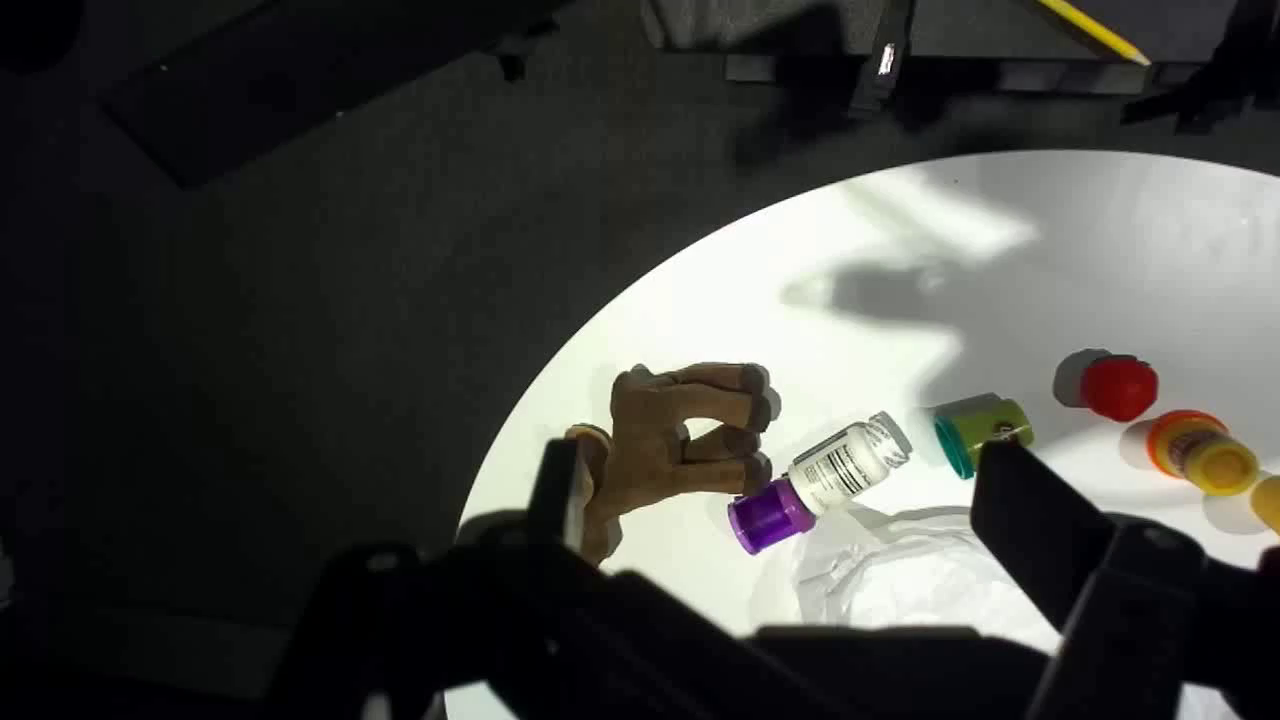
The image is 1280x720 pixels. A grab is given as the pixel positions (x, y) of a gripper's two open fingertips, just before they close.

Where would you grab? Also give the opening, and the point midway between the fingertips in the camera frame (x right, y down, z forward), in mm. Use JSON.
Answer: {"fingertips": [[1080, 418], [1147, 345]], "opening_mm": 67, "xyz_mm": [337, 14, 529]}

